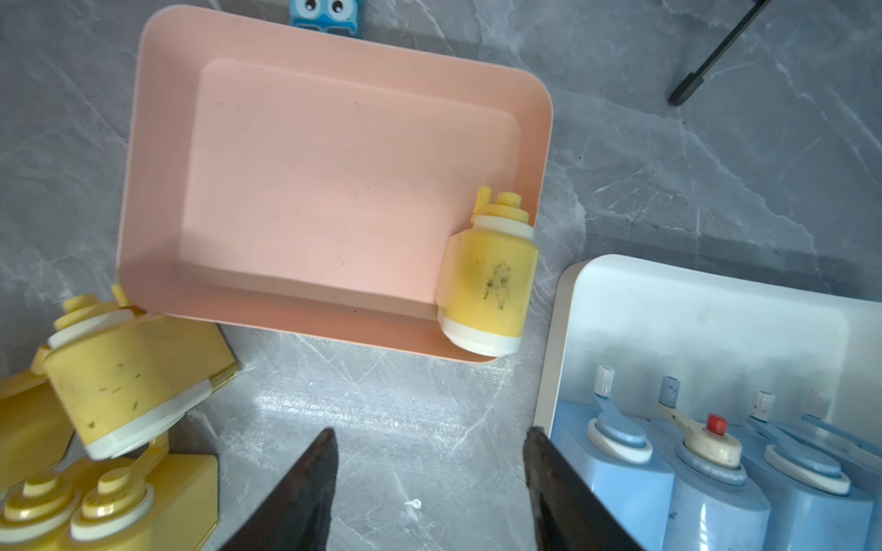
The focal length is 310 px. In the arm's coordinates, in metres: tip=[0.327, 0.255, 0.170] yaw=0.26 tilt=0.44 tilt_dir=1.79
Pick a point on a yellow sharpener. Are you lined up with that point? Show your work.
Yellow sharpener: pixel (490, 272)
Going straight down, the gripper lands at: (430, 338)
Error right in the picture: about 0.031 m
Error up in the picture: about 0.048 m
Picture right, in the arm's axes = (cos(yaw), sin(yaw)) = (cos(0.26), sin(0.26)) = (0.966, 0.257)
Picture up, in the arm's axes = (-sin(yaw), cos(yaw)) = (-0.257, 0.966)
Move = error right * picture right + error up * picture up = 0.031 * (0.966, 0.257) + 0.048 * (-0.257, 0.966) = (0.018, 0.054) m
Target = tip + move = (0.327, 0.255) + (0.018, 0.054) = (0.345, 0.309) m
Length of the move = sqrt(0.018^2 + 0.054^2) = 0.057 m
Lined up (within 0.02 m)? 0.057 >= 0.02, so no
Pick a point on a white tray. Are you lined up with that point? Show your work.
White tray: pixel (692, 304)
Going straight down, the gripper lands at: (430, 338)
Error right in the picture: about 0.217 m
Error up in the picture: about 0.021 m
Picture right, in the arm's axes = (cos(yaw), sin(yaw)) = (cos(0.26), sin(0.26)) = (0.966, 0.257)
Picture up, in the arm's axes = (-sin(yaw), cos(yaw)) = (-0.257, 0.966)
Move = error right * picture right + error up * picture up = 0.217 * (0.966, 0.257) + 0.021 * (-0.257, 0.966) = (0.204, 0.076) m
Target = tip + move = (0.327, 0.255) + (0.204, 0.076) = (0.531, 0.331) m
Length of the move = sqrt(0.204^2 + 0.076^2) = 0.218 m
Lined up (within 0.02 m)? 0.218 >= 0.02, so no
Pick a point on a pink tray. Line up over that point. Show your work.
Pink tray: pixel (333, 56)
Going straight down, the gripper lands at: (430, 338)
Error right in the picture: about -0.069 m
Error up in the picture: about 0.186 m
Picture right, in the arm's axes = (cos(yaw), sin(yaw)) = (cos(0.26), sin(0.26)) = (0.966, 0.257)
Picture up, in the arm's axes = (-sin(yaw), cos(yaw)) = (-0.257, 0.966)
Move = error right * picture right + error up * picture up = -0.069 * (0.966, 0.257) + 0.186 * (-0.257, 0.966) = (-0.114, 0.162) m
Target = tip + move = (0.327, 0.255) + (-0.114, 0.162) = (0.213, 0.417) m
Length of the move = sqrt((-0.114)^2 + 0.162^2) = 0.198 m
Already lined up (within 0.02 m)? 0.198 >= 0.02, so no
